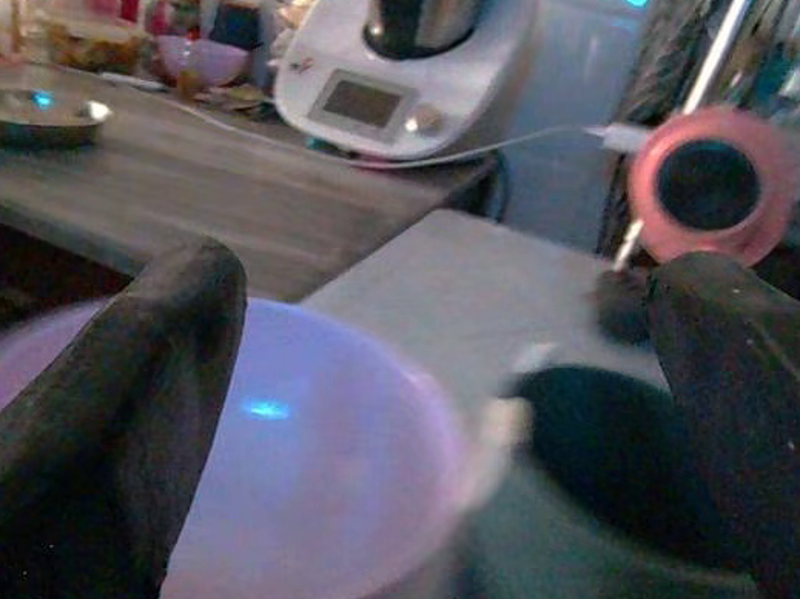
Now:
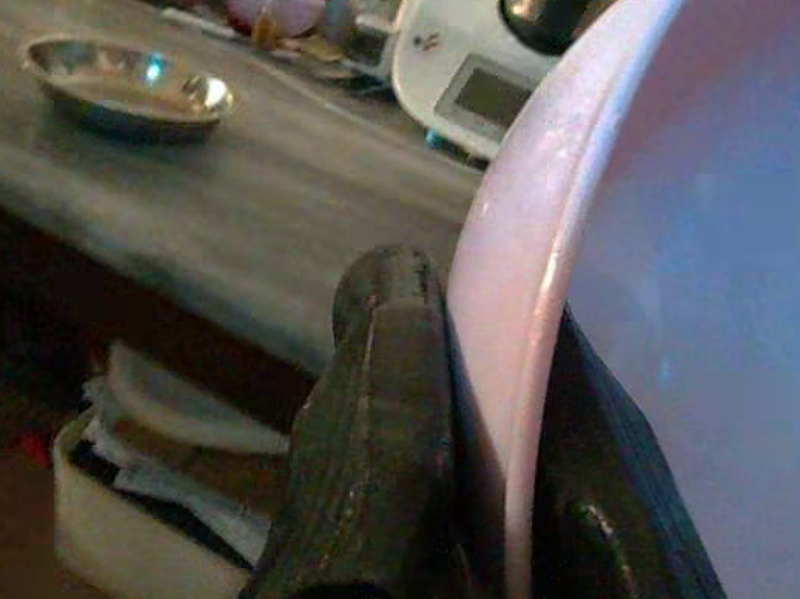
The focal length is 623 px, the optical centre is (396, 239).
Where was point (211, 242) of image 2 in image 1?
[56, 194]
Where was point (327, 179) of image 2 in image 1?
[185, 165]
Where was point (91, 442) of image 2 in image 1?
hidden
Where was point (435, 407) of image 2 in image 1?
on the gripper
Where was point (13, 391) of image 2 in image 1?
hidden
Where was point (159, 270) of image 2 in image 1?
[8, 208]
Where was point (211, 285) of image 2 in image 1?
[41, 213]
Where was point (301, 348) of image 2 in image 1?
[91, 242]
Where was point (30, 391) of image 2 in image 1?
hidden
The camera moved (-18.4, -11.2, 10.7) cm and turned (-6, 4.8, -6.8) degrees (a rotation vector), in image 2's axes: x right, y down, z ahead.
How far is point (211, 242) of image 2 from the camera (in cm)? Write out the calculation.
In image 1: (56, 194)
Lens distortion: small
Without the rotation = (56, 194) rotated by (6, -4.8, 6.8) degrees = (-9, 77)
Disparity in x = -9 - 211 = -220 px
Pixels from centre = -9 - 396 = -405 px
Depth = (focal length × move right - pixels from centre × move ahead) / disparity = (623 × (-18.4) - (-405) × 10.7) / (-220) = (-11463.2 - (-4333.5)) / (-220) = -7129.7 / (-220) = 32.4 cm
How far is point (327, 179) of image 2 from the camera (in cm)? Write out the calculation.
In image 1: (185, 165)
Lens distortion: small
Without the rotation = (185, 165) rotated by (6, -4.8, 6.8) degrees = (135, 65)
Disparity in x = 135 - 327 = -192 px
Pixels from centre = 135 - 396 = -261 px
Depth = (focal length × move right - pixels from centre × move ahead) / disparity = (623 × (-18.4) - (-261) × 10.7) / (-192) = (-11463.2 - (-2792.7)) / (-192) = -8670.5 / (-192) = 45.2 cm
